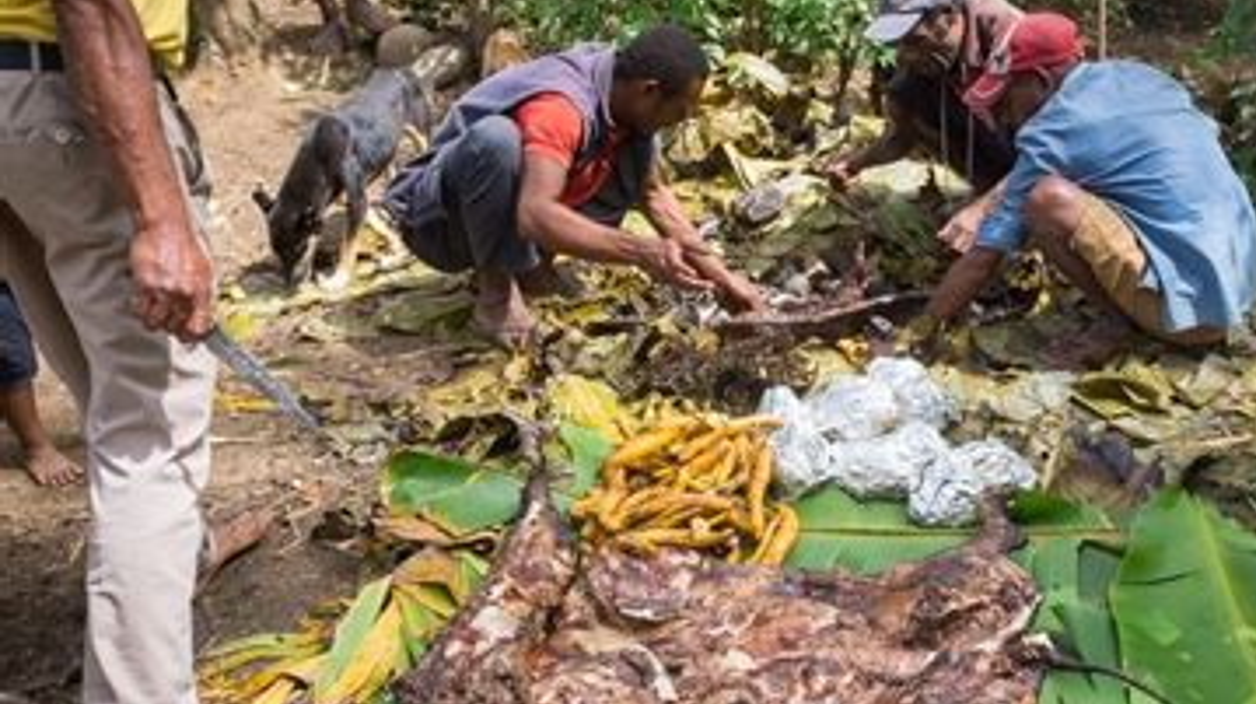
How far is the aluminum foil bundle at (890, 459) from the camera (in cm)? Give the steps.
Edges: (831, 479), (949, 445)
True size: about 32.4 cm
Size in pixels = sqrt((949 - 831)^2 + (479 - 445)^2) = 123 px
Focal length: about 1630 px
Distance = focal length * true size / size in pixels = 1630 * 32.4 / 123 = 429.4 cm
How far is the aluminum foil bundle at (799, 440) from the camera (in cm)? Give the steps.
Edges: (779, 385), (808, 491)
True size: about 29.4 cm
Size in pixels = sqrt((808 - 779)^2 + (491 - 385)^2) = 110 px
Distance = focal length * true size / size in pixels = 1630 * 29.4 / 110 = 435.7 cm
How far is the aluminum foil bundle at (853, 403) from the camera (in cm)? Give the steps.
Edges: (805, 406), (900, 406)
True size: about 26.7 cm
Size in pixels = 900 - 805 = 95 px
Distance = focal length * true size / size in pixels = 1630 * 26.7 / 95 = 458.1 cm
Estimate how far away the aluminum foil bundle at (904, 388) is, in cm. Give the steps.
Edges: (883, 356), (944, 429)
True size: about 27.7 cm
Size in pixels = sqrt((944 - 883)^2 + (429 - 356)^2) = 95 px
Distance = focal length * true size / size in pixels = 1630 * 27.7 / 95 = 475.3 cm
